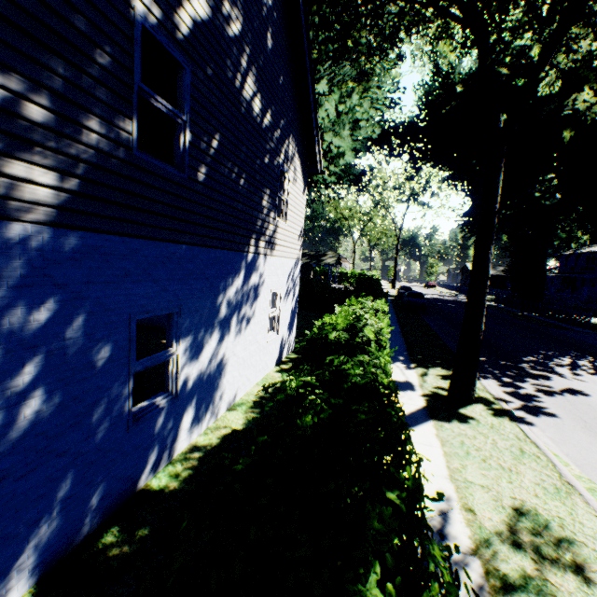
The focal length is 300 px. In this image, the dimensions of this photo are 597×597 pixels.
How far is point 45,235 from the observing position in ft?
8.93

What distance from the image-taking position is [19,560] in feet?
9.18

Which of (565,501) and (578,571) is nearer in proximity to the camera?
(578,571)

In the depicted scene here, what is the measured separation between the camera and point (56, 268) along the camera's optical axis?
2.84 m

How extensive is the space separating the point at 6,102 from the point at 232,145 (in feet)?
12.4

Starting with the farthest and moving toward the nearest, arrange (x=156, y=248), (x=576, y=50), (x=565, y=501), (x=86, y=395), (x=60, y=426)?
(x=576, y=50), (x=565, y=501), (x=156, y=248), (x=86, y=395), (x=60, y=426)

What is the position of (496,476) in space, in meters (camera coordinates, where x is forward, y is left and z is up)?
(4.97, -3.30, -2.96)

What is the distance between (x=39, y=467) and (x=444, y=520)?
4.79m

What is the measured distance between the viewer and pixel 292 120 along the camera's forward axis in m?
8.82

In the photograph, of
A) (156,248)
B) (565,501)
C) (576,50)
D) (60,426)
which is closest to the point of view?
(60,426)

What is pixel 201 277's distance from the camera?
16.9ft

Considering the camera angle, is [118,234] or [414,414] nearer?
[118,234]

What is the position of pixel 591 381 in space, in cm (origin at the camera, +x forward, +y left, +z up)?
(1062, -1043, -297)

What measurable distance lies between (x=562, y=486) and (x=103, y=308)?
727 cm

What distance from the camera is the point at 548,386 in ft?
32.2

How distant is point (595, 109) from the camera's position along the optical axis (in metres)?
5.71

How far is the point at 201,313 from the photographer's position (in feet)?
17.4

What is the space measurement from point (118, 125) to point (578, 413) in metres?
11.6

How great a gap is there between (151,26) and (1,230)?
3039 mm

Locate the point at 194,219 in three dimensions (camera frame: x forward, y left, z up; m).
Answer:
(4.81, 1.68, 1.27)

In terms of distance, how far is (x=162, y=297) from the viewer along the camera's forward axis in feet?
14.1

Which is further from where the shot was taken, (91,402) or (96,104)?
(91,402)

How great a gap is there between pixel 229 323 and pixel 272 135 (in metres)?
4.86
